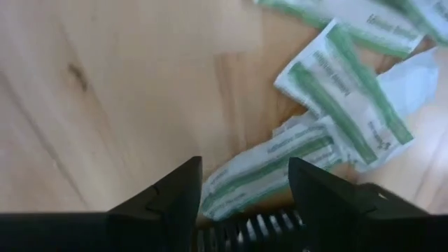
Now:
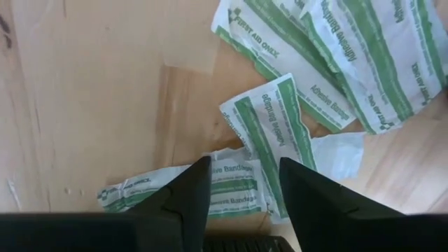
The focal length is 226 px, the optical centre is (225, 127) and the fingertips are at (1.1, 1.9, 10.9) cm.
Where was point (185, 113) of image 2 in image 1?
[247, 94]
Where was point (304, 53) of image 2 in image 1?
out of view
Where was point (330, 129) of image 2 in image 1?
[399, 56]
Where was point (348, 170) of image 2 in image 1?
[425, 94]
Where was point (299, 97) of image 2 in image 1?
[354, 37]
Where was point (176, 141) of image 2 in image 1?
[245, 123]
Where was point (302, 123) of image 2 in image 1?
[362, 65]
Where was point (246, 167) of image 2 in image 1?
[317, 127]
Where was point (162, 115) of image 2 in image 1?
[226, 102]
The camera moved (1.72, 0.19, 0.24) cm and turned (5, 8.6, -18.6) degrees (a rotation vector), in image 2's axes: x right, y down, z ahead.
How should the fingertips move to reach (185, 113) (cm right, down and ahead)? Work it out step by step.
In image 1: (247, 94)
Lens distortion: small
Without the rotation = (247, 94) rotated by (-5, -8.6, 18.6) degrees = (220, 117)
Disparity in x = 220 - 185 = 35 px
Pixels from centre = 220 - 225 = -5 px
Depth = (focal length * move right - pixels from centre * move ahead) / disparity = (226 * 1.72 - (-5) * 0.24) / 35 = (388.72 - (-1.2)) / 35 = 389.92 / 35 = 11.1 cm
Right of the camera = (x - centre x) * depth / focal length = (185 - 225) * 11.1 / 226 = -2.0 cm
Down from the camera = (y - centre y) * depth / focal length = (113 - 127) * 11.1 / 226 = -0.7 cm
Offset = (right, down, depth) - fingertips = (-2.0, -0.7, 11.1) - (1.1, 1.9, 10.9) = (-3.1, -2.6, 0.2) cm
If I closed now, would that point be between the fingertips? no
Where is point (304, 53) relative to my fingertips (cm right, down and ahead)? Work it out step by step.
In image 1: out of view, so can't triangulate
Depth by eye ≈ 9.7 cm
Right of the camera = (x - centre x) * depth / focal length = (304 - 225) * 9.7 / 226 = 3.4 cm
Down from the camera = (y - centre y) * depth / focal length = (53 - 127) * 9.7 / 226 = -3.2 cm
Offset = (right, down, depth) - fingertips = (3.4, -3.2, 9.7) - (1.1, 1.9, 10.9) = (2.3, -5.1, -1.2) cm
If I closed now, would that point be between the fingertips? no
